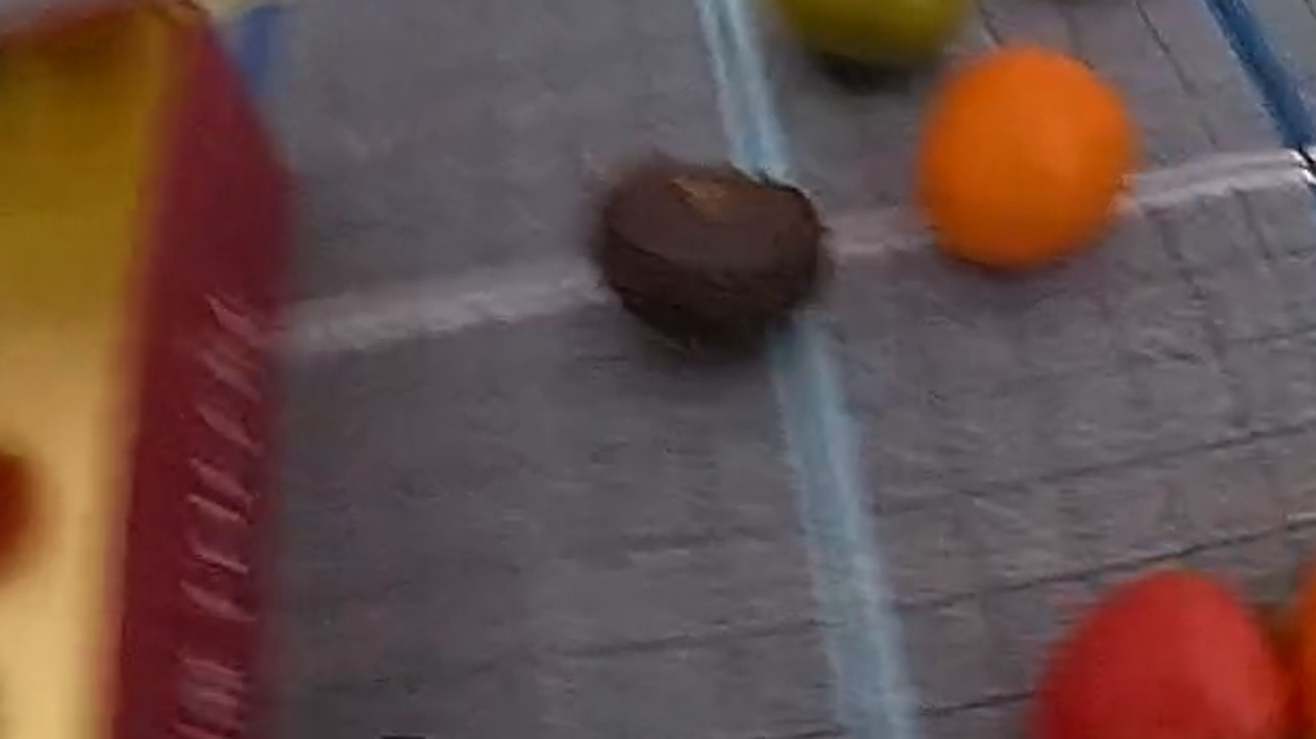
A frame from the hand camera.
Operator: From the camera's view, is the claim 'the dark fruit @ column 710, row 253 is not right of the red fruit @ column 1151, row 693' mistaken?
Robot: no
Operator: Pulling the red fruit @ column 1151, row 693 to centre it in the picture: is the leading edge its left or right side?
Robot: left
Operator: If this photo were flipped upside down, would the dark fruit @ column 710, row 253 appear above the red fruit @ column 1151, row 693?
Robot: no
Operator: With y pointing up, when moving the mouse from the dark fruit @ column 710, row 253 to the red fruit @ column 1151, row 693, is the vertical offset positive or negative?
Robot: negative
